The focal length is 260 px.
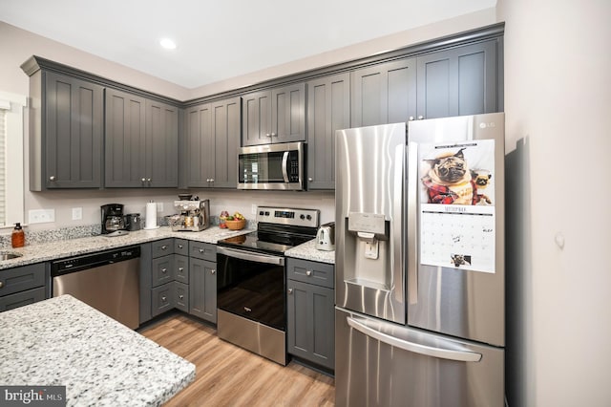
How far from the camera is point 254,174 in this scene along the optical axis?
2707 mm

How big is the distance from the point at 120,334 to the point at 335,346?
1257 mm

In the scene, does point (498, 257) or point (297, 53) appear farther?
point (297, 53)

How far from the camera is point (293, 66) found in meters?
2.86

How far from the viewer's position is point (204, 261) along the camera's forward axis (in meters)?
2.57

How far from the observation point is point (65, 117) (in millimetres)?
2299

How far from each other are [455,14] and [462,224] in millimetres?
1857

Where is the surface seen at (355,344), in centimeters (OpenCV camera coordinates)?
(31, 87, 159)

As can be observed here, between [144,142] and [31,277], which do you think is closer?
[31,277]

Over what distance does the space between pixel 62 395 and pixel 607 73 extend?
1.58m

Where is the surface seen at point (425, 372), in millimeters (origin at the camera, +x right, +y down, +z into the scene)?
(629, 885, 1350)

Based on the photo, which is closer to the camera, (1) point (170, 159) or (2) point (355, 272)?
(2) point (355, 272)

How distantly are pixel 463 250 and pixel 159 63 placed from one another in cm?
340

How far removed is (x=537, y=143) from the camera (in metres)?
1.17

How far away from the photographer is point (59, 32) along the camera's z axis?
7.55 ft

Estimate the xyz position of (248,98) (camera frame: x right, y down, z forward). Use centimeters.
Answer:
(-61, -111, 274)

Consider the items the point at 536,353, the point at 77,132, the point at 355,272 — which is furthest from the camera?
the point at 77,132

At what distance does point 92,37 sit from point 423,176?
3127 millimetres

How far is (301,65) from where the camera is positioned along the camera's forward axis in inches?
111

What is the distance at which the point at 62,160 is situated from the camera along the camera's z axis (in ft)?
7.53

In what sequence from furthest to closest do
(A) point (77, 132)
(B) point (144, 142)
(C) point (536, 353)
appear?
(B) point (144, 142) > (A) point (77, 132) > (C) point (536, 353)

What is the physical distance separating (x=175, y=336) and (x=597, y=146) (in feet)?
10.3

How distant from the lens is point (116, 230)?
2.82 m
